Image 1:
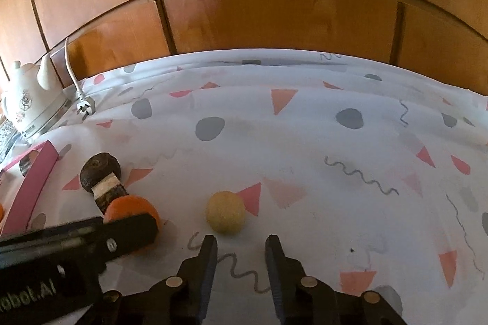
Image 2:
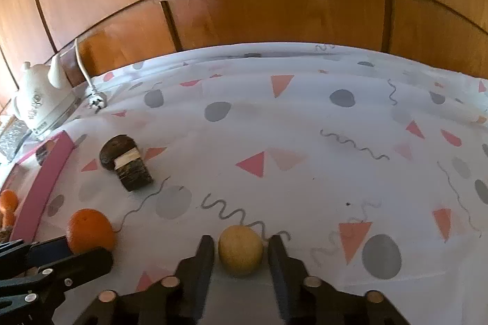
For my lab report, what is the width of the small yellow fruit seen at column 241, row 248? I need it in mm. Around 24mm across.
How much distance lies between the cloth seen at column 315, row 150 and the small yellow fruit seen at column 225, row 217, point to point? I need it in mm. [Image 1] Estimated: 95mm.
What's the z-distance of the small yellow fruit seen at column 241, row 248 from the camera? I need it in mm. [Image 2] About 104mm from the camera.
